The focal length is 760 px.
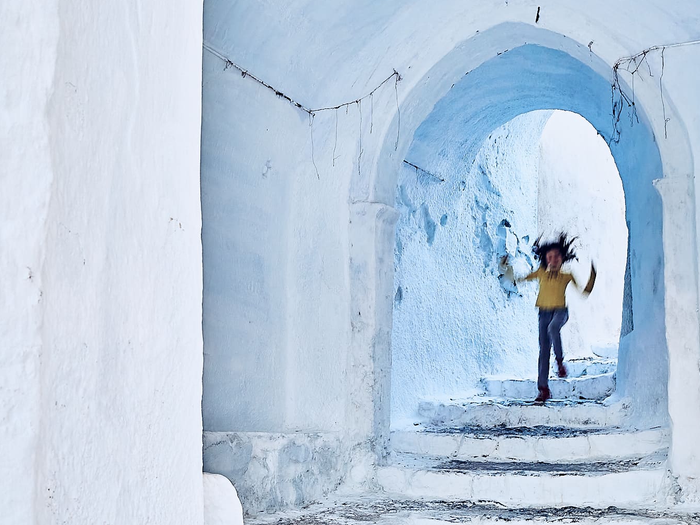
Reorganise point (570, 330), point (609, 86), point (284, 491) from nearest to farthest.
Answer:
point (284, 491) → point (609, 86) → point (570, 330)

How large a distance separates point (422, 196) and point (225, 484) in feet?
20.8

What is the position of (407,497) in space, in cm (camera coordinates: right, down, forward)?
(34, 138, 443)

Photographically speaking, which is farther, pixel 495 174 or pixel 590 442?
pixel 495 174

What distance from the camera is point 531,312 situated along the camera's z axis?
33.3 feet

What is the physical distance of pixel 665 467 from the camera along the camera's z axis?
4221 millimetres

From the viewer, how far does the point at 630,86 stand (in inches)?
176

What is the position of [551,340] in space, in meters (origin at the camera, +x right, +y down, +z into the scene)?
(1.87, 0.72, 7.04)

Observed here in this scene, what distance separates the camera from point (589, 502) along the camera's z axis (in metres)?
4.22

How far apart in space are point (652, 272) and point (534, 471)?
2443 millimetres

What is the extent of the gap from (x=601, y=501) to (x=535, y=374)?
18.4ft

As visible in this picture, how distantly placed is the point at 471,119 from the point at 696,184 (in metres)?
3.63

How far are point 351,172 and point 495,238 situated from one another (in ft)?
16.2

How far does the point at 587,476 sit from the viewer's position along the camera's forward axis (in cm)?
425

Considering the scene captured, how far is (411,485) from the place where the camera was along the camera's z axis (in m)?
4.54

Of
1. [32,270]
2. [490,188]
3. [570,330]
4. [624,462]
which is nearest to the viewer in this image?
[32,270]

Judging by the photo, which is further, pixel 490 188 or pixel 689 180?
pixel 490 188

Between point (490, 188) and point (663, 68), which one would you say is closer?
point (663, 68)

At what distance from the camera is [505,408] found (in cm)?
624

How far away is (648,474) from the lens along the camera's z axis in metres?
4.24

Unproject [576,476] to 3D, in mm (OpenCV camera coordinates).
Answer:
(1279, 1206, 4260)

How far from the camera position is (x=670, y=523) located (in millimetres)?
3555

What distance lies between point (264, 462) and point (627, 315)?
442 cm
